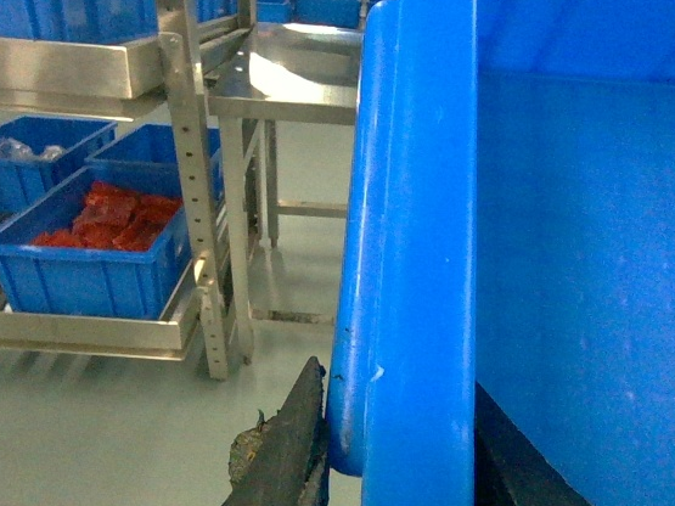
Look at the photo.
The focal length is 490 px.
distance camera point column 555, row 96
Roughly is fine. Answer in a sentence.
Its depth is about 278 mm.
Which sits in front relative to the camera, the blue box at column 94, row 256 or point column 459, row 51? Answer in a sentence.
Point column 459, row 51 is nearer the lens.
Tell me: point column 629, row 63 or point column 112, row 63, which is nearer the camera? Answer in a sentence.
Point column 629, row 63 is in front.
